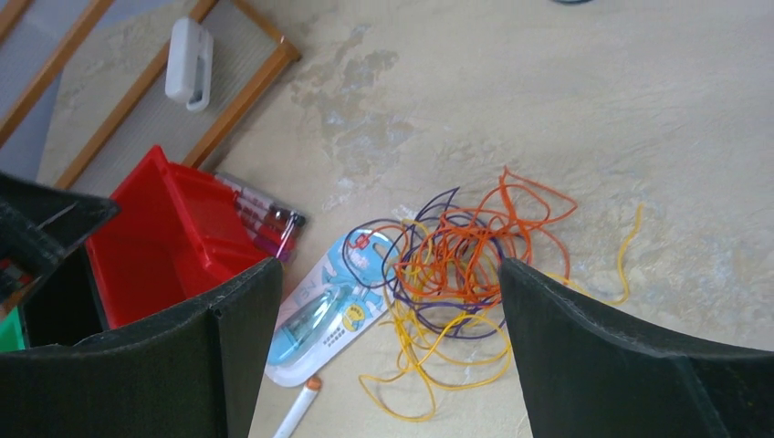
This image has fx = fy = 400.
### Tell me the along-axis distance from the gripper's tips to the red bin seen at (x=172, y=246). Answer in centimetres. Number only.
16.9

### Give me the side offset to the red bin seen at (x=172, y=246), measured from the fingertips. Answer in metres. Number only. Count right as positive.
-0.240

